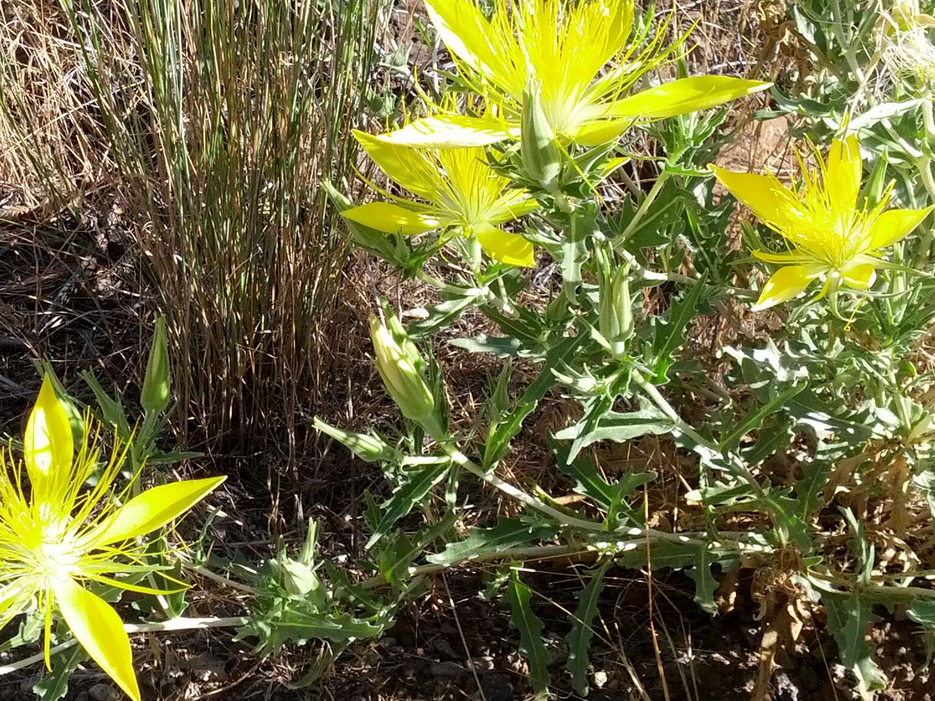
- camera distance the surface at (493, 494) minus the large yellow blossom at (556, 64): 8.1 in
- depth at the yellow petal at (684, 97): 20.1 in
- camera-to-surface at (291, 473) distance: 29.5 in
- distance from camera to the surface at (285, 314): 29.1 in
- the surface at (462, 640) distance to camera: 26.9 in
